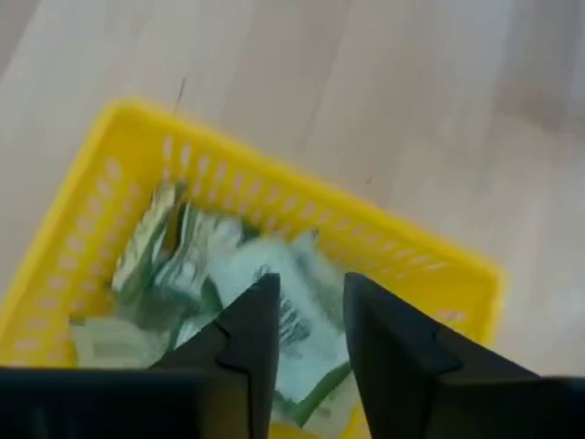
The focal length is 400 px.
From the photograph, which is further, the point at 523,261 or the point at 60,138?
the point at 523,261

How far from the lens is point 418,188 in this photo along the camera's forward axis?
210 millimetres

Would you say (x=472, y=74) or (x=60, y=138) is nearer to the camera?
(x=60, y=138)

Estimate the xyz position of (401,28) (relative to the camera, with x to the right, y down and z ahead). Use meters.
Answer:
(0.060, -0.105, 0.223)

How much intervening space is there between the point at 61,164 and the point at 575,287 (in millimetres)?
272

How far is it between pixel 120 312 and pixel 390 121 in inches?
6.30

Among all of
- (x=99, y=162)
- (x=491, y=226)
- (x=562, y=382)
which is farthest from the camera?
(x=491, y=226)

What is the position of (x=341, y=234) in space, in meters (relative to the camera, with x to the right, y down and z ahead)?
(0.019, 0.006, 0.156)

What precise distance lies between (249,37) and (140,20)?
0.052 m

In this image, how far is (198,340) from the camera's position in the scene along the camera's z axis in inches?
2.60

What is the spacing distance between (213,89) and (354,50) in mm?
79

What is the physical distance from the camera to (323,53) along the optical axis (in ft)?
0.679

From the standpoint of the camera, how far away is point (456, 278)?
0.510 ft

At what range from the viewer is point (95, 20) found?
177 mm

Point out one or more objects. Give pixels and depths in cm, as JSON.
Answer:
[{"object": "yellow tray", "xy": [394, 249], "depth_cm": 15.4}]

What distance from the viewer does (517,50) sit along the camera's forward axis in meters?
0.243

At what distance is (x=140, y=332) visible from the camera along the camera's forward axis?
139 mm

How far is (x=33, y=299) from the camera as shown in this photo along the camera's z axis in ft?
0.361
